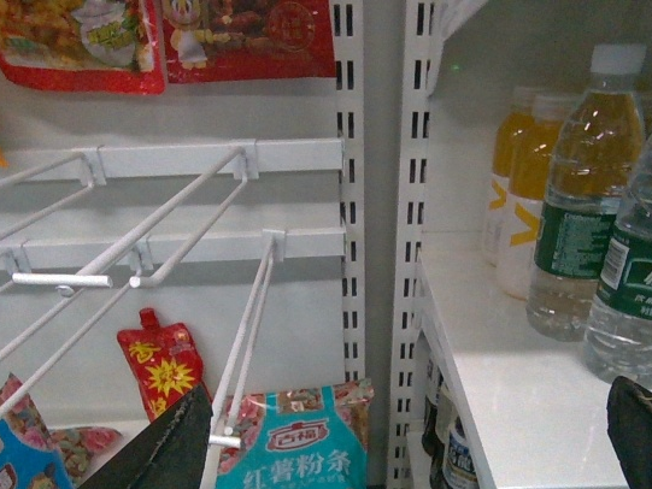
Am I to the right of the white shelf board @ (529, 402), meaning I should slide left? (yes/no)
no

Before grasping, in my camera's picture, do I need to go up or down to point straight at the teal snack bag @ (18, 481)?
Per the wrist feed, pointing the jaws at the teal snack bag @ (18, 481) needs a move down.

Is the white label @ (522, 216) right of the gripper or left of it?
Compared with the jaws, the white label @ (522, 216) is off to the right.

sideways offset the teal snack bag @ (18, 481) vs gripper
Taken left-right from the claw, the teal snack bag @ (18, 481) is located 0.286 m to the left.

What's the along-axis gap between the gripper tips and the teal snack bag @ (18, 481)?
Projected onto the approach axis, the distance from the fingertips to the teal snack bag @ (18, 481) comes to 0.189 m.

